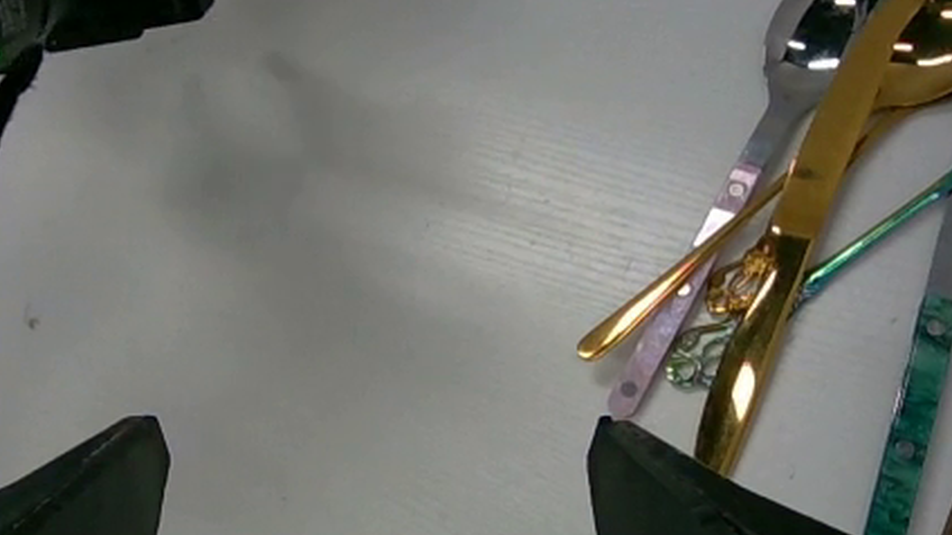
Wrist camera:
As seen in the photo, from the silver spoon seen at (x=818, y=14) the gripper is off to the left.
To be horizontally centred in the photo, the gold spoon seen at (x=946, y=10) would need to move left.
